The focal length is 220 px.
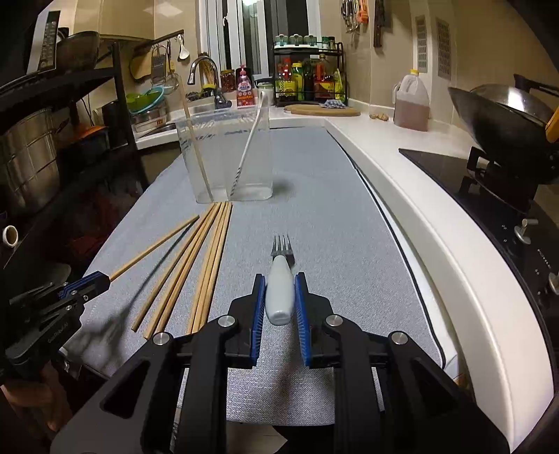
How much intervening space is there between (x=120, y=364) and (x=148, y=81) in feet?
5.249

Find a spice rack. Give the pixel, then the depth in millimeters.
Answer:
(307, 73), 971 millimeters

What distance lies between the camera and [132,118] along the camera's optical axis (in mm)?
971

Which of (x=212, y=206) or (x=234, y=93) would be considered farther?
(x=234, y=93)

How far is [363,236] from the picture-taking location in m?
0.270

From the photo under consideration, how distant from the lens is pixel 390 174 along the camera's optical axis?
29.8cm

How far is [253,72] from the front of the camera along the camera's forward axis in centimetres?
111.5

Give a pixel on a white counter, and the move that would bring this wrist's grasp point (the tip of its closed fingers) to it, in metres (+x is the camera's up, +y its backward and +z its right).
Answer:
(419, 217), offset (0.050, -0.083, 0.163)

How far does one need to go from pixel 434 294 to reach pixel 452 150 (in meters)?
0.538

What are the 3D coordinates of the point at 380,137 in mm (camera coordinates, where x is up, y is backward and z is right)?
(246, -493, 273)

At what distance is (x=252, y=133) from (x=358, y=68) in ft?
2.884

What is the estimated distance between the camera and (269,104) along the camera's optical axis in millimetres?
1109

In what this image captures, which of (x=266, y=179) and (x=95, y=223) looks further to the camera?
(x=95, y=223)

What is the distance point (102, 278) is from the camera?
0.513ft

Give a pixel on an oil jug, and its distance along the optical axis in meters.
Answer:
[412, 101], 0.571 meters

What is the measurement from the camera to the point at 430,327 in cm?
15.6

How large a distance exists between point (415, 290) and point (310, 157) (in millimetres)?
389

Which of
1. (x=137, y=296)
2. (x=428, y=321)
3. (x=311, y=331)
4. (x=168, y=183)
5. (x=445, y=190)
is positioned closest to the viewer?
(x=311, y=331)

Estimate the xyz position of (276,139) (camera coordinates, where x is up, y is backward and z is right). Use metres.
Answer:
(0.281, -0.635, -0.008)

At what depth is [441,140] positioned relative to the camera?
54.0 centimetres

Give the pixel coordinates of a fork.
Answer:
(280,279)

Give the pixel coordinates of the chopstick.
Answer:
(153, 246)
